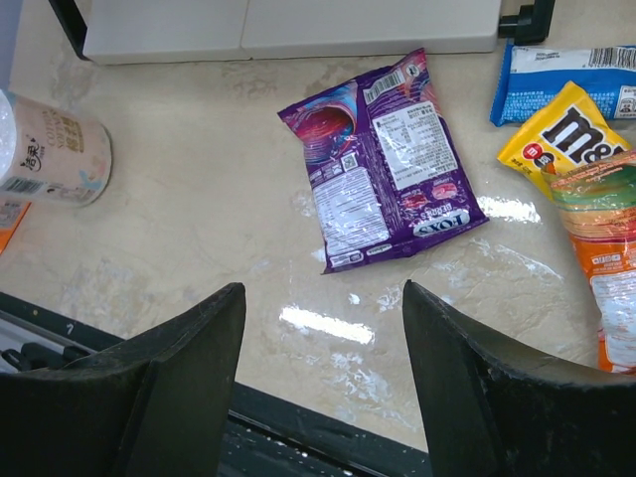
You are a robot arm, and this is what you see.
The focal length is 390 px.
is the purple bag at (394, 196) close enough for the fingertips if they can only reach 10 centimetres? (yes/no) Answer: No
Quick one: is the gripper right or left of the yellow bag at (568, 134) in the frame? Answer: Left
